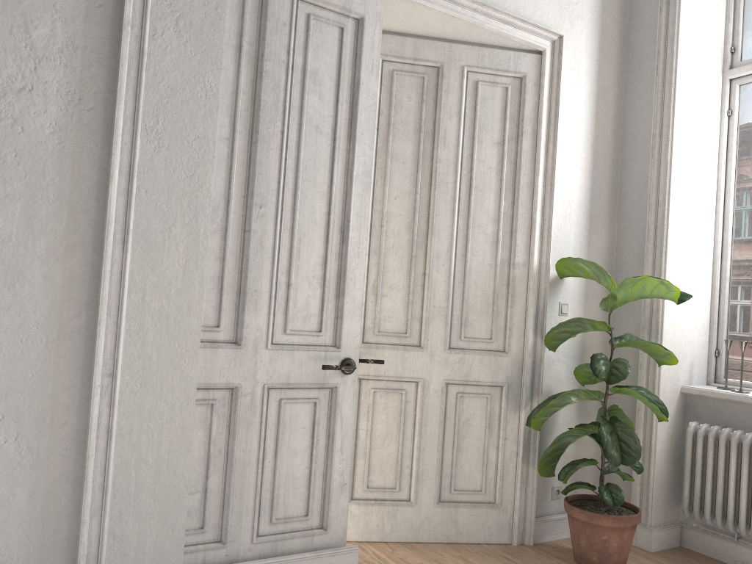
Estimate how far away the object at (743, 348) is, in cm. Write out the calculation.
Endpoints: (742, 340), (739, 393)
Actual span ≈ 30.0 cm
Span in the image = √((742 − 739)² + (393 − 340)²) = 53 px
Focal length ≈ 650 px
Distance from the camera = focal length × actual span / span in the image = 650 × 30.0 / 53 = 367.9 cm
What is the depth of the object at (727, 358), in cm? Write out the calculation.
Endpoints: (726, 338), (726, 390)
Actual span ≈ 29.9 cm
Span in the image = 390 − 338 = 52 px
Distance from the camera = focal length × actual span / span in the image = 650 × 29.9 / 52 = 373.8 cm
